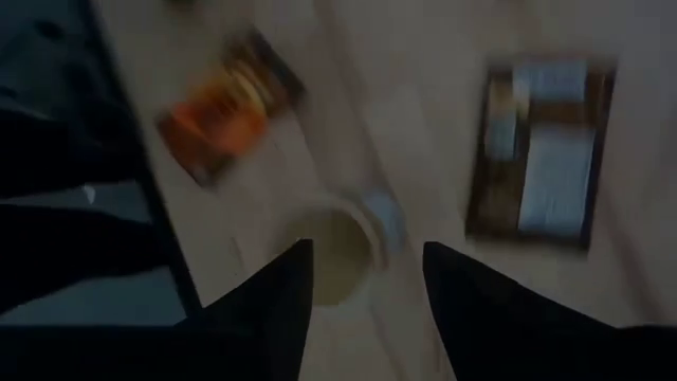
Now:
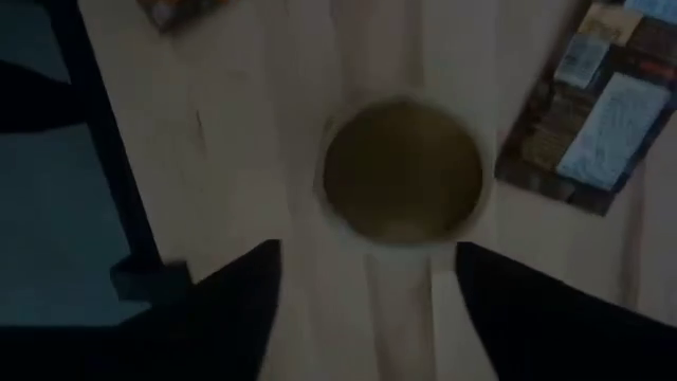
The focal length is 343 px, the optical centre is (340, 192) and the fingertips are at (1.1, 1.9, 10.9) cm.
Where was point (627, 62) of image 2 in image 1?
[538, 130]
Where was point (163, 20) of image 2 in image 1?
[202, 179]
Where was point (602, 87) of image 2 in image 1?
[526, 153]
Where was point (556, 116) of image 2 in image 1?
[498, 183]
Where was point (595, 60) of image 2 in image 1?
[509, 137]
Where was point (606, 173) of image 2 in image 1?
[569, 213]
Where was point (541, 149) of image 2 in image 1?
[497, 210]
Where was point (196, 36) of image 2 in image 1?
[226, 184]
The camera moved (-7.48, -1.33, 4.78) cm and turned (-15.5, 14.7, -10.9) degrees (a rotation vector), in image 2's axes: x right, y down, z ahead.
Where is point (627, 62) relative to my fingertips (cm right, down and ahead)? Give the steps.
Match in image 1: (538, 130)
Lens distortion: small
Corrected for the turn = (538, 130) rotated by (15.5, -14.7, 10.9) degrees = (459, 70)
Parallax in x = 459 - 627 = -168 px
Pixels from centre = 459 - 340 = 119 px
Depth = (focal length × move right - pixels from centre × move ahead) / parallax = (343 × (-7.48) - 119 × 4.78) / (-168) = (-2565.64 - 568.82) / (-168) = -3134.46 / (-168) = 18.7 cm
Right of the camera ≈ 15.9 cm
Down from the camera ≈ -7.1 cm
From the fingertips = (right, down, depth) - fingertips = (15.9, -7.1, 18.7) - (1.1, 1.9, 10.9) = (14.8, -9.0, 7.8) cm
Between the fingers? no
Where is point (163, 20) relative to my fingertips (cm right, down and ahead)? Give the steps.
Match in image 1: (202, 179)
Lens distortion: small
Corrected for the turn = (202, 179) rotated by (15.5, -14.7, 10.9) degrees = (88, 30)
Parallax in x = 88 - 163 = -75 px
Pixels from centre = 88 - 340 = -252 px
Depth = (focal length × move right - pixels from centre × move ahead) / parallax = (343 × (-7.48) - (-252) × 4.78) / (-75) = (-2565.64 - (-1204.56)) / (-75) = -1361.08 / (-75) = 18.1 cm
Right of the camera ≈ -9.5 cm
Down from the camera ≈ -9.2 cm
From the fingertips = (right, down, depth) - fingertips = (-9.5, -9.2, 18.1) - (1.1, 1.9, 10.9) = (-10.6, -11.1, 7.2) cm
Between the fingers? no
